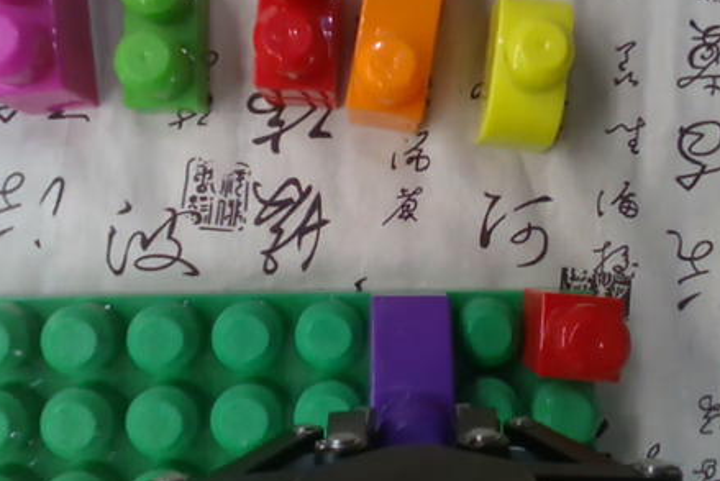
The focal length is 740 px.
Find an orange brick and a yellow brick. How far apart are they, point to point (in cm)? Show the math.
Orange brick: at (384, 87), depth ≈ 27.9 cm
Yellow brick: at (530, 27), depth ≈ 28.1 cm
Gap across the image ≈ 6.0 cm
Depth gap = 28.1 − 27.9 = 0.2 cm
Distance = √(gap across the image² + depth gap²) = √(6.0² + 0.2²) = 6.0 cm
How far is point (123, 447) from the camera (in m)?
0.296
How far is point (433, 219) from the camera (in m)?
0.330
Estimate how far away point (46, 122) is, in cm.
32.3
